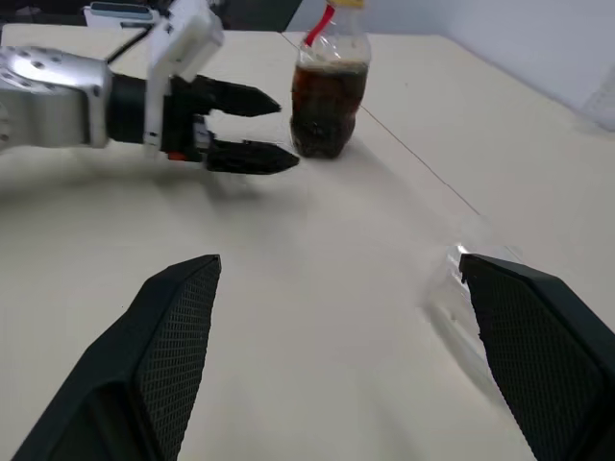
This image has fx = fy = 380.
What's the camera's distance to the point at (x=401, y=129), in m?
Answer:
0.467 meters
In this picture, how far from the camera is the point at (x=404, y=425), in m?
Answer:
0.214 meters
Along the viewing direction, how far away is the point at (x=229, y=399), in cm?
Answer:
20.5 centimeters
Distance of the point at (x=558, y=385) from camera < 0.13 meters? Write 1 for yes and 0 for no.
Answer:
1
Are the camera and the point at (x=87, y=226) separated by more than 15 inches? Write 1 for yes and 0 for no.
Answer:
0
